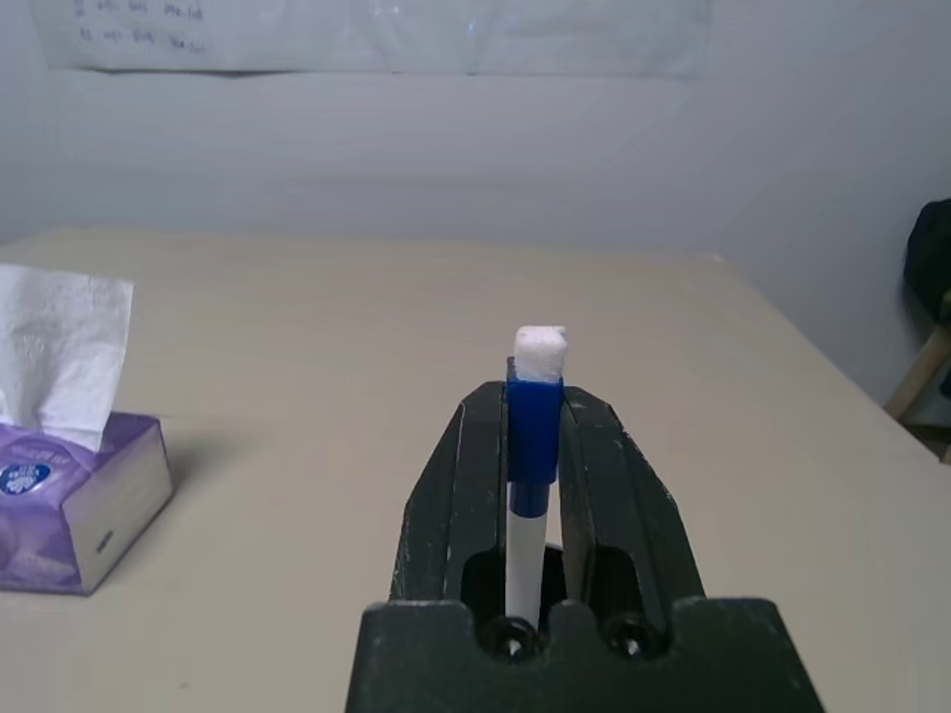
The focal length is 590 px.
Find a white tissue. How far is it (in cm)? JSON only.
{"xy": [64, 320], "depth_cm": 33.0}
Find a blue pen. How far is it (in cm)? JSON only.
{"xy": [537, 386], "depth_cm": 12.0}
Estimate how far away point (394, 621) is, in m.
0.062
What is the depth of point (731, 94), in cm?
118.6
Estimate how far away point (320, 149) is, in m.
1.255
